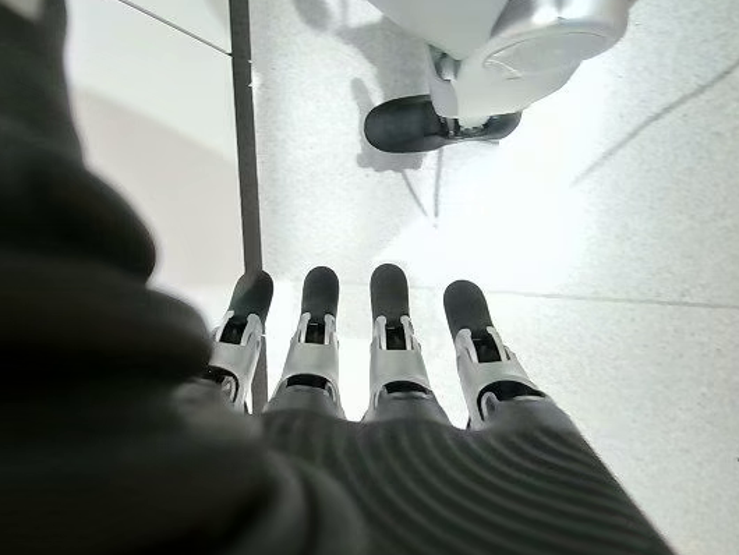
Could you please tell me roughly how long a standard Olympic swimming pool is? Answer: 50 metres
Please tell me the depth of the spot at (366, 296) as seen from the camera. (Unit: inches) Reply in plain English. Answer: The range from the camera to the spot at (366, 296) is 22.3 inches.
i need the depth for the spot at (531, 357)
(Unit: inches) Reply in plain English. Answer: The range from the camera to the spot at (531, 357) is 20.9 inches.
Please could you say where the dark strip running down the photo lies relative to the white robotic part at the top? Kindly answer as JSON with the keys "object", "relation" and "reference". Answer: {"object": "dark strip", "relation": "to the left of", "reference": "white robotic part at the top"}
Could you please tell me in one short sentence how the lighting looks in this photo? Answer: The lighting is very bright, with a washed-out glare on the pale surface.
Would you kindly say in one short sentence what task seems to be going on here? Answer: No clear task is visible; the robot hand is simply held open with nothing in its grasp.
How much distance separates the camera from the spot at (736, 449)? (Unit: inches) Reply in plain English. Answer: The scene depth at the spot at (736, 449) is 19.9 inches.
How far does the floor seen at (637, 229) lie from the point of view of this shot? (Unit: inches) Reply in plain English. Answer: From the lens, the floor seen at (637, 229) is about 19.1 inches away.
